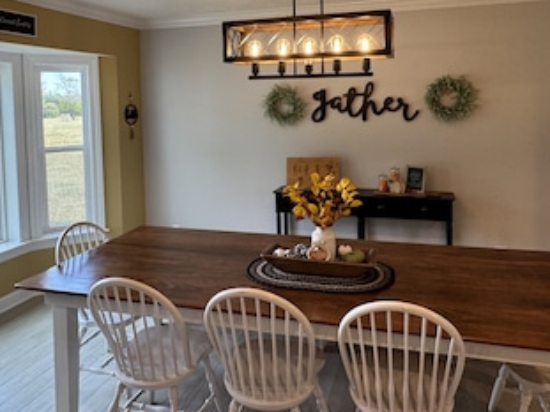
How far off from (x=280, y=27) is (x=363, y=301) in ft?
4.59

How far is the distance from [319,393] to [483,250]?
1307 mm

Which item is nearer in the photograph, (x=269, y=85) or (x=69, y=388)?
(x=69, y=388)

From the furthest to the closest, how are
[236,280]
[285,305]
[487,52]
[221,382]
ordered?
[487,52] > [221,382] > [236,280] > [285,305]

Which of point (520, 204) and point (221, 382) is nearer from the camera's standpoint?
point (221, 382)

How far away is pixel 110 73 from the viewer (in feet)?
14.4

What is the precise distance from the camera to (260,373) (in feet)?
6.89

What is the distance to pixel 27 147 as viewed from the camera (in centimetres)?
405

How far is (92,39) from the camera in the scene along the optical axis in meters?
4.02

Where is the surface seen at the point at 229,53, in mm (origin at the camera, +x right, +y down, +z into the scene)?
(-246, -828, 2440)

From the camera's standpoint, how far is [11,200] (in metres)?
4.08

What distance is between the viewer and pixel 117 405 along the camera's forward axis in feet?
7.87

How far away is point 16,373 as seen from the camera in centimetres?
313

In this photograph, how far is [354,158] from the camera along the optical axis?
421cm

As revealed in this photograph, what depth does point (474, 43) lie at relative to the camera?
145 inches

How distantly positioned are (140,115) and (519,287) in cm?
382

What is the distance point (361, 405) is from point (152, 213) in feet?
11.7

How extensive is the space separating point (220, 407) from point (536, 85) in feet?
10.6

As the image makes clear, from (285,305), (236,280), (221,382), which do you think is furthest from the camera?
(221,382)

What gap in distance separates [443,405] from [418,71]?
277cm

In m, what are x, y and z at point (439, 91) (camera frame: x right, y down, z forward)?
(1.38, -0.98, 3.80)

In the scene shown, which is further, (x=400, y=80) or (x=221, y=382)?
(x=400, y=80)

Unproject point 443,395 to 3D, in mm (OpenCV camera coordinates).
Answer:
(621, 668, 1877)
